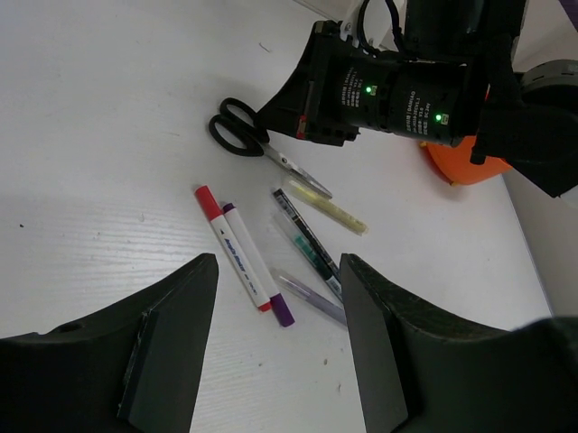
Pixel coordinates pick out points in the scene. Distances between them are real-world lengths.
The estimated distance from the spot at pixel (147,76) to the spot at pixel (168,375) is 30.6cm.
The spot at pixel (163,102) and the spot at pixel (358,114) sit about 17.9cm from each other.
In the depth comparison of the spot at pixel (532,145) and the spot at pixel (163,102), the closer one is the spot at pixel (532,145).
In this image, the depth of the spot at pixel (230,347) is roughly 28.1cm.
The z-distance from the camera to the spot at pixel (147,76) is 32.3cm.
Straight-line distance, the spot at pixel (268,236) to the spot at pixel (532,145): 21.9cm.
From the camera's viewpoint, the farther of the spot at pixel (268,236) and the spot at pixel (358,114) is the spot at pixel (268,236).
The spot at pixel (168,375) is at a depth of 9.2cm.
